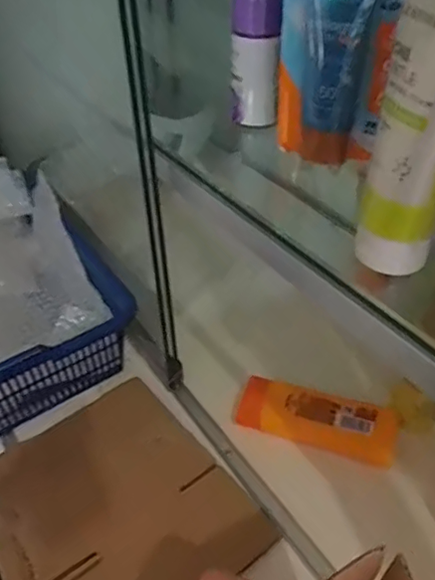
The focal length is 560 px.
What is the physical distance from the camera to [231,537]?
443 millimetres

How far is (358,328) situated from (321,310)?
0.143ft

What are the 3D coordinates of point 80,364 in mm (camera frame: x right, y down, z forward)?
(-124, 67, 507)

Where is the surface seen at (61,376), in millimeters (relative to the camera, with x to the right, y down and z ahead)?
(-141, 78, 507)

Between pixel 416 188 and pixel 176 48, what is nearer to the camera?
pixel 416 188

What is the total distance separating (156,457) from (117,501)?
0.047 m

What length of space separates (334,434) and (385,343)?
13.6 cm

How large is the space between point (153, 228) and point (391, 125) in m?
0.230

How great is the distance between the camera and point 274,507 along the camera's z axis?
461 mm

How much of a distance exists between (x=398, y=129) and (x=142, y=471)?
0.344m

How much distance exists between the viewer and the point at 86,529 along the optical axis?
43.6 cm

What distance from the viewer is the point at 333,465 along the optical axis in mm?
474

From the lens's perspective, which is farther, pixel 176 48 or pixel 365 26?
pixel 176 48

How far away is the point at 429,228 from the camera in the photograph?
0.274m

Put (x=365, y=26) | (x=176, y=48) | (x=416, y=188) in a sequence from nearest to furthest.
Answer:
(x=416, y=188)
(x=365, y=26)
(x=176, y=48)

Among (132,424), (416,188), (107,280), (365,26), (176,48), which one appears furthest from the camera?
(176,48)

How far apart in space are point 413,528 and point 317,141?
30.5 centimetres

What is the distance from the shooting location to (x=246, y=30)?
0.391m

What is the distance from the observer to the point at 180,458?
478 mm

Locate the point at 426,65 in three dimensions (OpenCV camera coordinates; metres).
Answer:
(0.087, -0.094, 0.231)

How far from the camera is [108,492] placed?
45.7 cm

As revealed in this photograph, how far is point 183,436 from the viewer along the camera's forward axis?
1.607 feet

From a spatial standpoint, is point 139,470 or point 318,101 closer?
point 318,101
